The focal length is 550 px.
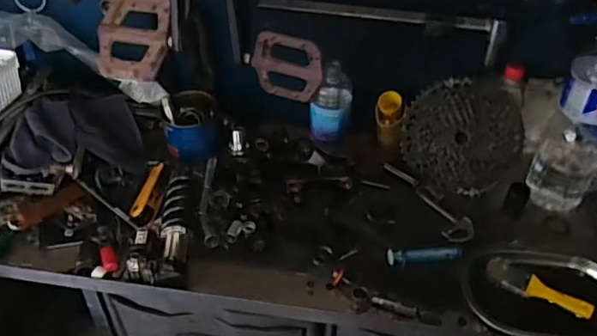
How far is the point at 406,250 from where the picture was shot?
816mm

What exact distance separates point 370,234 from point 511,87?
34.5 centimetres

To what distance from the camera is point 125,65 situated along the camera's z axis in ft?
2.206

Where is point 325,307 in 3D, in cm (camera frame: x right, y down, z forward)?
(3.7, 19.2, 76.4)

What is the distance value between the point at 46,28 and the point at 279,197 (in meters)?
0.507

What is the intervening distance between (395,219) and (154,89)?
1.674 feet

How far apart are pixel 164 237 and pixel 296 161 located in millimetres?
267

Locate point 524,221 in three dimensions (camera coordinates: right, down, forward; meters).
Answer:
(0.372, 0.088, 0.913)

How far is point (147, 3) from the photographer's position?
0.686 meters

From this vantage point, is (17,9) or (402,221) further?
(17,9)

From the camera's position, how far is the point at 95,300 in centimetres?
87.1

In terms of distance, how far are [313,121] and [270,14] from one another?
0.205m

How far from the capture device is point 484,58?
2.993ft

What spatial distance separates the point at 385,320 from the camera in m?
0.760

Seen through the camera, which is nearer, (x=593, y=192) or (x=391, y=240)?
(x=391, y=240)

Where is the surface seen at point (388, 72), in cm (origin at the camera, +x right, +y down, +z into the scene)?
(15.4, -16.2, 94.1)

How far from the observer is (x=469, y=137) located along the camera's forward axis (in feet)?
2.915

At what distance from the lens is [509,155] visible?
3.005 ft

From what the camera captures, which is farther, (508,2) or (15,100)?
(15,100)

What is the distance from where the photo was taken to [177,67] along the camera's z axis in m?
1.018

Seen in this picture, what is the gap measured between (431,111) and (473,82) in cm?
8.3
